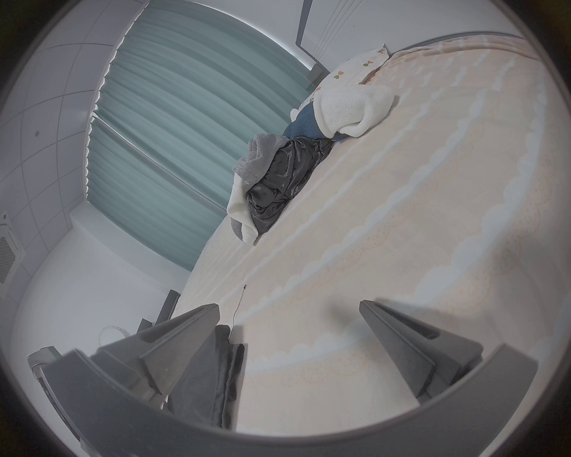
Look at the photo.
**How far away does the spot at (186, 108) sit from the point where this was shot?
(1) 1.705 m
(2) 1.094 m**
2

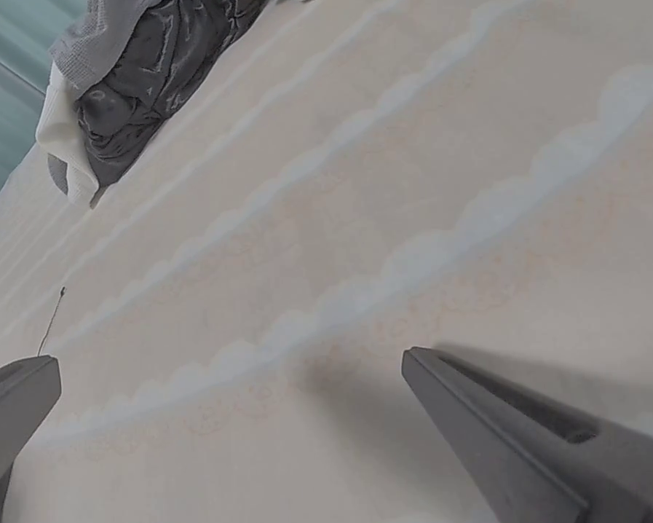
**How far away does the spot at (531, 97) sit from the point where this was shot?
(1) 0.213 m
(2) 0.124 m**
2

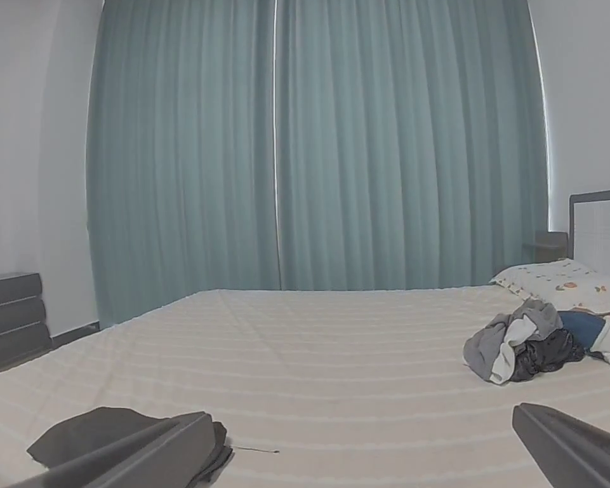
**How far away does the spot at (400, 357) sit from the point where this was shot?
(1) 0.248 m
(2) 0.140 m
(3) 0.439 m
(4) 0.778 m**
4

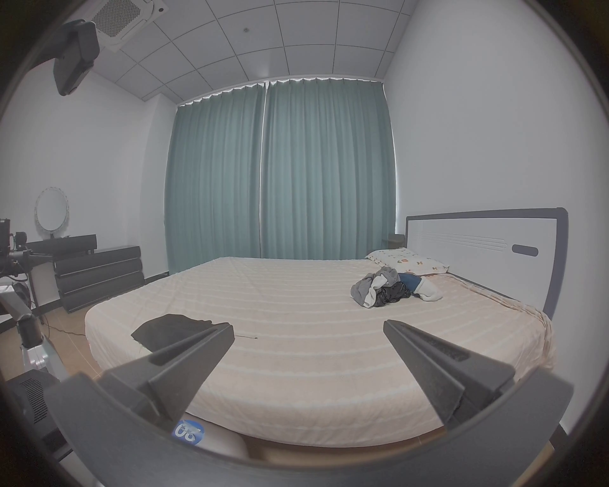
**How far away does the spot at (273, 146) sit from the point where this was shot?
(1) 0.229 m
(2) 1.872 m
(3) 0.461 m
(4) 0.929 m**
2

